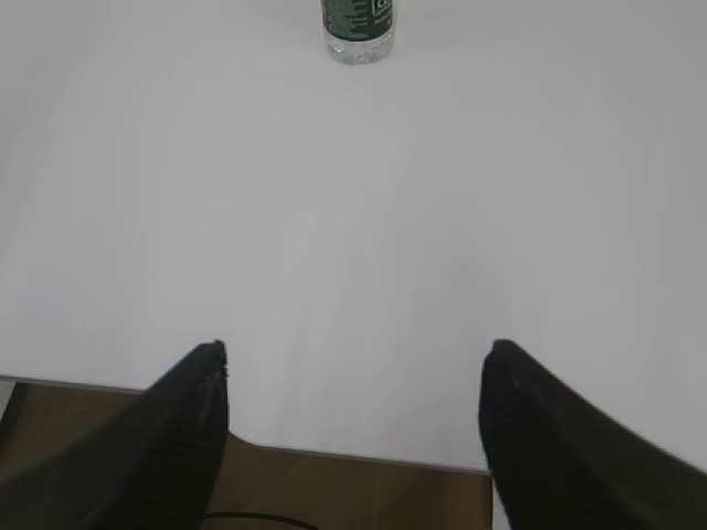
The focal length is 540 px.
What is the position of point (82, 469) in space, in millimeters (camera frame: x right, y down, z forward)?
(-36, 30, 72)

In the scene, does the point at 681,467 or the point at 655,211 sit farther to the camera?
the point at 655,211

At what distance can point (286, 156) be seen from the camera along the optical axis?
0.421 m

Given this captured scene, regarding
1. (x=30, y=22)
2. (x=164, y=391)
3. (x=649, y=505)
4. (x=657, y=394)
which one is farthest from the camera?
(x=30, y=22)

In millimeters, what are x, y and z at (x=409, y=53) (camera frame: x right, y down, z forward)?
(46, -164, 466)

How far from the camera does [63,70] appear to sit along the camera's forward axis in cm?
47.8

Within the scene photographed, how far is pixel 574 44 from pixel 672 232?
18.5 centimetres

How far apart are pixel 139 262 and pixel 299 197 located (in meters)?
0.122

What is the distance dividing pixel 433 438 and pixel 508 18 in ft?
1.190

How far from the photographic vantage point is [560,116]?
42.5cm

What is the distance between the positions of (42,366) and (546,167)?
1.220 feet

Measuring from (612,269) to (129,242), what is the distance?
0.335 m

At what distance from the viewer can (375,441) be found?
31.8 centimetres

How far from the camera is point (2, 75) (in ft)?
1.573

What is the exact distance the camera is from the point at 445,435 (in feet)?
1.043

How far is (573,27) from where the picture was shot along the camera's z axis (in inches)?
18.48

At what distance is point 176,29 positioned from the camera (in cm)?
49.5

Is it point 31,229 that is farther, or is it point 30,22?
point 30,22

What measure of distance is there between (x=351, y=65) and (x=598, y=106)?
0.660 feet

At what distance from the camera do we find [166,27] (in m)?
0.497

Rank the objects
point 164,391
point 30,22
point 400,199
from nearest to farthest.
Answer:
point 164,391 → point 400,199 → point 30,22

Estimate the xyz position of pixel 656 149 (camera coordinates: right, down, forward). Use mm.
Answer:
(223, -70, 404)
